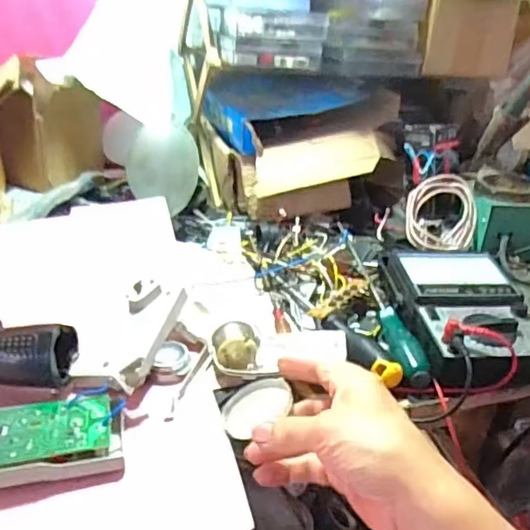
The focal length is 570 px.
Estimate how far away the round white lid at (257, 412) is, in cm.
44.0
